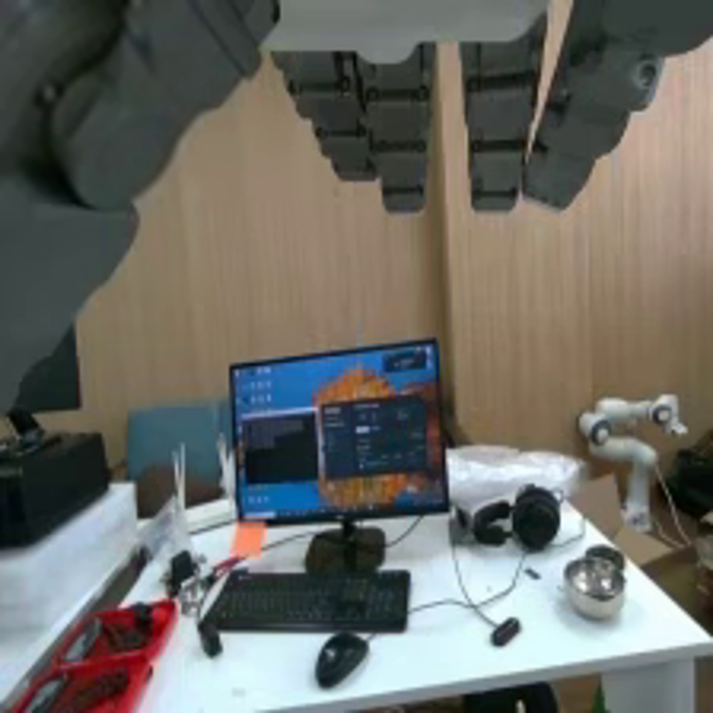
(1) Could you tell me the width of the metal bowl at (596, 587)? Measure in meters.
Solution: 0.107
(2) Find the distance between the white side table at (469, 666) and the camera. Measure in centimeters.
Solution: 76.4
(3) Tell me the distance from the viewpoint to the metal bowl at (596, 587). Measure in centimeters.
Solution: 83.6
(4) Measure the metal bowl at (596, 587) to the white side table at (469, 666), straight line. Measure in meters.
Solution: 0.285
